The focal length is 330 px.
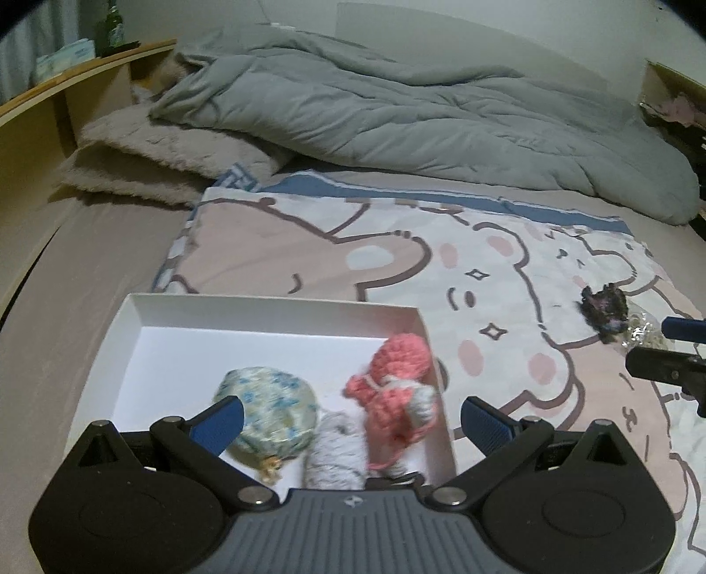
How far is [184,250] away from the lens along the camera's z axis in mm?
409

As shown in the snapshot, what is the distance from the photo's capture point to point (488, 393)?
0.32 meters

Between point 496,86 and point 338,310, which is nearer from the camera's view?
point 338,310

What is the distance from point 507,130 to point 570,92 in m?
0.47

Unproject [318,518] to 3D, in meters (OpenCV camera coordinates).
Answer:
(-0.006, 0.036, 0.056)

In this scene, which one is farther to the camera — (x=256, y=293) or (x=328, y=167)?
(x=328, y=167)

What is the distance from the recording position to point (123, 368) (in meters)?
0.29

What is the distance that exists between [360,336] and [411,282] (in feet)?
0.37

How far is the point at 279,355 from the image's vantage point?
1.095 feet

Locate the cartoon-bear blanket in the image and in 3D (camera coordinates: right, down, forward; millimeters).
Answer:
(507, 283), at (220, -62, 432)

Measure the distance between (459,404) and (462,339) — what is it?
3.31 inches

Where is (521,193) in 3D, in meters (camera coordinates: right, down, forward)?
(0.391, -0.308, 0.650)

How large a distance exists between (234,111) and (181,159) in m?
0.13

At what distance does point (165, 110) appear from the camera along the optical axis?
423mm

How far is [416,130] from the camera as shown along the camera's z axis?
0.61 metres

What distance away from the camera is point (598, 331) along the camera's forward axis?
393mm

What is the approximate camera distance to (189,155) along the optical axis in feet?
1.56

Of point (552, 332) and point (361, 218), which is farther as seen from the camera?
point (361, 218)
